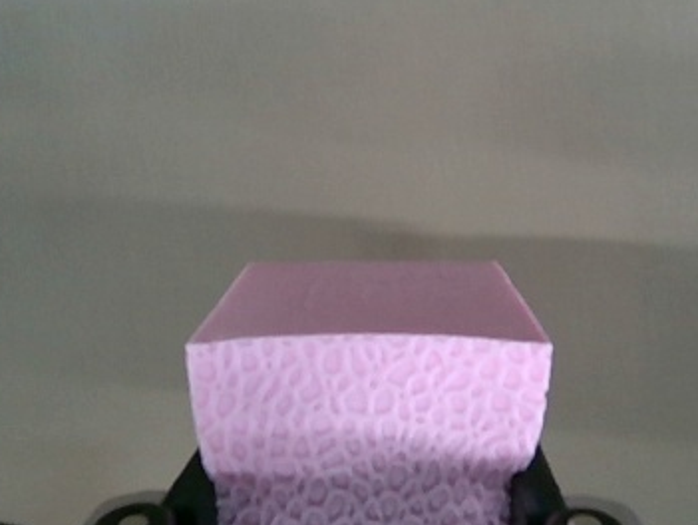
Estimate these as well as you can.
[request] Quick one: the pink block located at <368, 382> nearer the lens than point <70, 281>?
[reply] yep
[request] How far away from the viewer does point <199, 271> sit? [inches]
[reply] approx. 9.9 inches
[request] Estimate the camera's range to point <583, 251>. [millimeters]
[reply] approx. 228 millimeters
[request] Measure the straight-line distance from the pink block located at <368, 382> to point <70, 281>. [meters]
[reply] approx. 0.159 meters
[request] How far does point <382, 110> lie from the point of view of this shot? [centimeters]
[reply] approx. 22.4 centimeters
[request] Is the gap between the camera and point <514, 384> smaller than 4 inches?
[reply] nope
